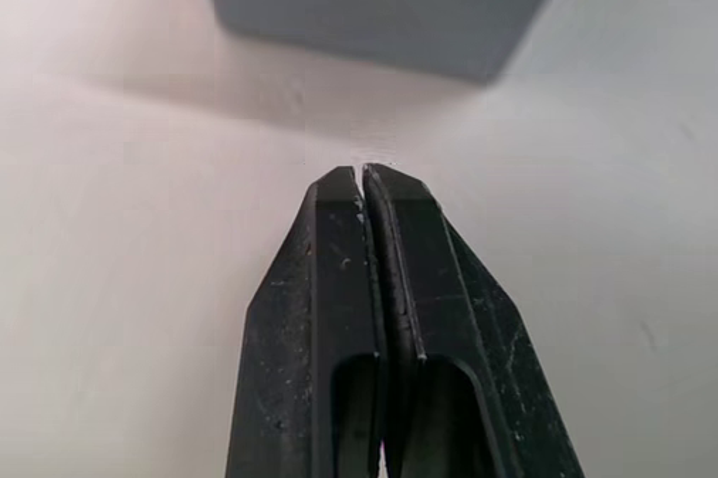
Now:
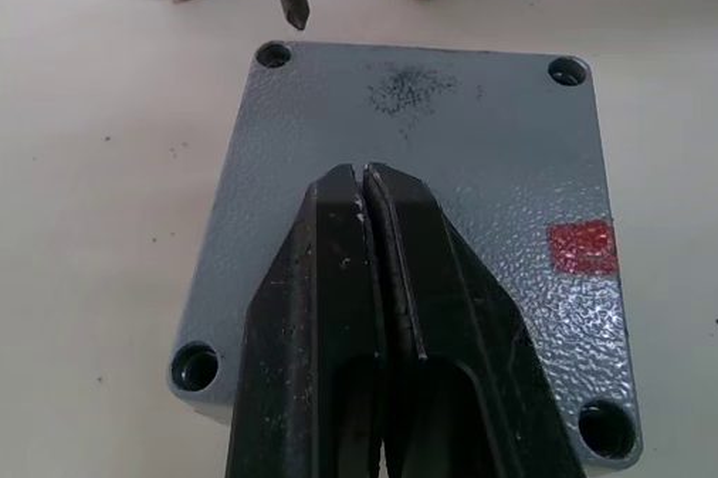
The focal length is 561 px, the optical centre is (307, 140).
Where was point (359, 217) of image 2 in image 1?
on the gripper
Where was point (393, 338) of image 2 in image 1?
on the gripper
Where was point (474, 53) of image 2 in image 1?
out of view
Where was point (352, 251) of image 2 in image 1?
on the gripper
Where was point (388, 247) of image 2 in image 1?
on the gripper
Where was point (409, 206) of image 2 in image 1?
on the gripper
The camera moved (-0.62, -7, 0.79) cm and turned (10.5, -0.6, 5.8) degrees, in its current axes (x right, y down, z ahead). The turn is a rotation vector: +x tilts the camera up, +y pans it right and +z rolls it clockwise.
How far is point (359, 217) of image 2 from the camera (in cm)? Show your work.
Same point in image 1: it moves with the camera, so can't triangulate
Depth by eye ≈ 8.3 cm
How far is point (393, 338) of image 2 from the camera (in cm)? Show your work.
Same point in image 1: it moves with the camera, so can't triangulate
Depth by eye ≈ 6.3 cm
